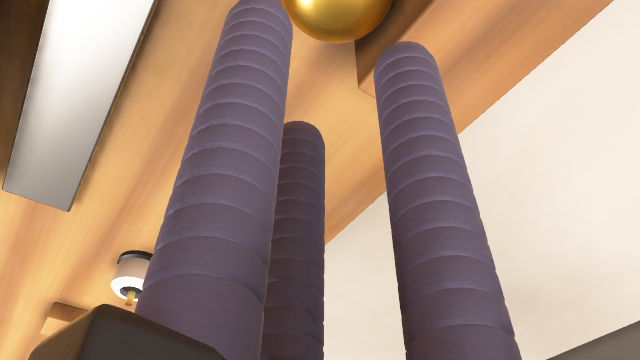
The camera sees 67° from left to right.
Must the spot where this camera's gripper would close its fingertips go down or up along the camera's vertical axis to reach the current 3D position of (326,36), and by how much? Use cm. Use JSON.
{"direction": "up", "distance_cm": 3.5}

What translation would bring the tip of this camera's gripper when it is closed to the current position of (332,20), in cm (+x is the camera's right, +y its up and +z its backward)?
(0.5, 4.0, -7.7)

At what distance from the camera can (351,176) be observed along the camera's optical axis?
0.34 m

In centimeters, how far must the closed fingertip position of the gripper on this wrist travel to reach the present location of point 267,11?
3.1

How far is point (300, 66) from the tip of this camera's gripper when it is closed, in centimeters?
13.8

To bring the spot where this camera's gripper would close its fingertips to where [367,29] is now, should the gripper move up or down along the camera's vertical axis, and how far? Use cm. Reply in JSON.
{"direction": "up", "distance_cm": 3.8}

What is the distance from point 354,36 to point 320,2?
0.02 metres

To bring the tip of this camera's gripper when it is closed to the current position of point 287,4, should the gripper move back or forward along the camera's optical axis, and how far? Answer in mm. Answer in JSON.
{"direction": "forward", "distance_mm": 78}

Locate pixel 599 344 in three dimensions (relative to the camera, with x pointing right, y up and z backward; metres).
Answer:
(1.277, -0.751, -2.192)

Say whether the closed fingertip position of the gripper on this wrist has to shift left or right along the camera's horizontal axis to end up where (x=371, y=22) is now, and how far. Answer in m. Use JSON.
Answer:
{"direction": "right", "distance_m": 0.023}

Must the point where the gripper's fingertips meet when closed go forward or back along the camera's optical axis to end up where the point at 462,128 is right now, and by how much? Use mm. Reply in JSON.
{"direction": "forward", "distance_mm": 101}

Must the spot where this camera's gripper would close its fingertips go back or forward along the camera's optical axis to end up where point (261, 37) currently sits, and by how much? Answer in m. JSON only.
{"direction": "back", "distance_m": 0.036}

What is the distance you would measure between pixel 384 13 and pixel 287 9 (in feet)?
0.14

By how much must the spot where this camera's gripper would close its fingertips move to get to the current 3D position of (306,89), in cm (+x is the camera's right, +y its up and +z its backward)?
(-0.8, 2.2, -14.5)

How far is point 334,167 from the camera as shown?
329mm

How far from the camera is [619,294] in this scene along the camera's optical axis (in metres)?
0.50

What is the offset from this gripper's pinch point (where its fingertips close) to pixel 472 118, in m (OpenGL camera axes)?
(0.074, -0.001, -0.096)

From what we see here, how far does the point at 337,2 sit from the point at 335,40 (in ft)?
0.07

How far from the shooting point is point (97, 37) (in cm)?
24.8

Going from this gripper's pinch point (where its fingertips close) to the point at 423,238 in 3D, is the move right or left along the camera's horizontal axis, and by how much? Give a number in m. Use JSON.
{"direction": "right", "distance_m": 0.017}
